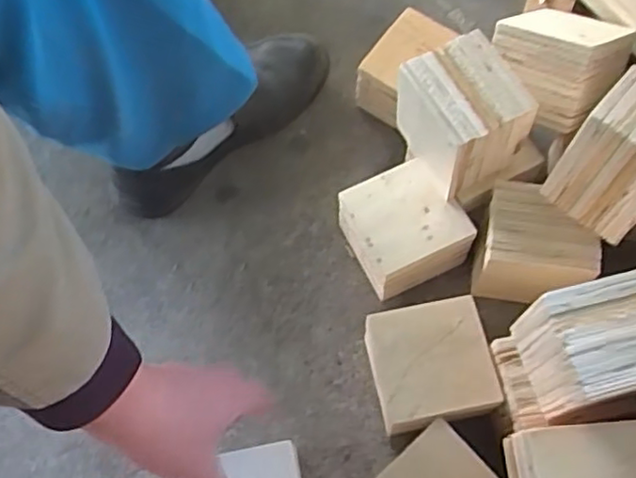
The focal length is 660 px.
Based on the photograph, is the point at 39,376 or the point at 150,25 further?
the point at 150,25

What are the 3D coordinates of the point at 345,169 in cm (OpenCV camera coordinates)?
(3.1, -7.6, 72.9)

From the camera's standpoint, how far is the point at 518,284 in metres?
0.629

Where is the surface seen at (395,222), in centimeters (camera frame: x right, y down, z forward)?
(7.2, -1.5, 61.6)

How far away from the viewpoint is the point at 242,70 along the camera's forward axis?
546mm

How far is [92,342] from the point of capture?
13.65 inches

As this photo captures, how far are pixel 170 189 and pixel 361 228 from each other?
202 mm

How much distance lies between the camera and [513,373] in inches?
21.47

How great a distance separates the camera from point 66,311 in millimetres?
331

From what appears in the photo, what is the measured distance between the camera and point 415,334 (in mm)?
571

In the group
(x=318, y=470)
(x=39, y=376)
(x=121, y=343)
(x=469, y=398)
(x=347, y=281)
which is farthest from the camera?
(x=347, y=281)

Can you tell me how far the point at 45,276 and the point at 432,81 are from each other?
378mm

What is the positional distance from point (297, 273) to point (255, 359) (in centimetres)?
9.8

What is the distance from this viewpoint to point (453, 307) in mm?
580

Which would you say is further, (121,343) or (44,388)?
(121,343)

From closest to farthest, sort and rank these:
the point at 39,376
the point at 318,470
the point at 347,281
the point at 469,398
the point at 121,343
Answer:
the point at 39,376 → the point at 121,343 → the point at 469,398 → the point at 318,470 → the point at 347,281

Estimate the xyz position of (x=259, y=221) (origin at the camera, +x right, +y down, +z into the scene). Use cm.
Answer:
(-6.2, -1.8, 70.3)

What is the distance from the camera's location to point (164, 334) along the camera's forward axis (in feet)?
2.135

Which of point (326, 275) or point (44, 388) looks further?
point (326, 275)

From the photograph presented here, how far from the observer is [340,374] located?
639 millimetres

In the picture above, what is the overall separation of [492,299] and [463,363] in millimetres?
124

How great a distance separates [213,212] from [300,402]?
0.222 meters

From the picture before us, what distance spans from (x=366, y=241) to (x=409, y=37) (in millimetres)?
257
